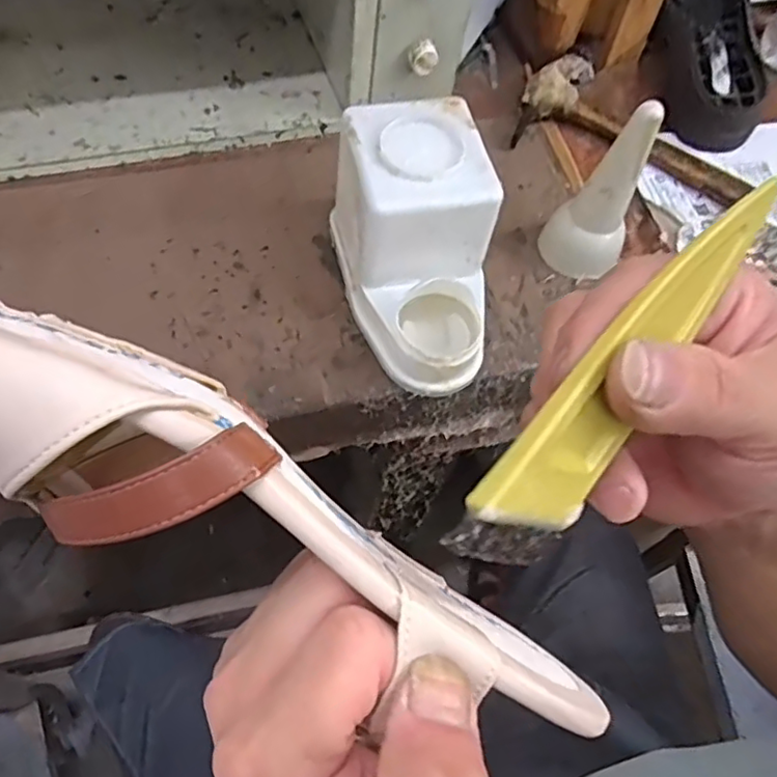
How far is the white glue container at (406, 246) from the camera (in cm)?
50.7
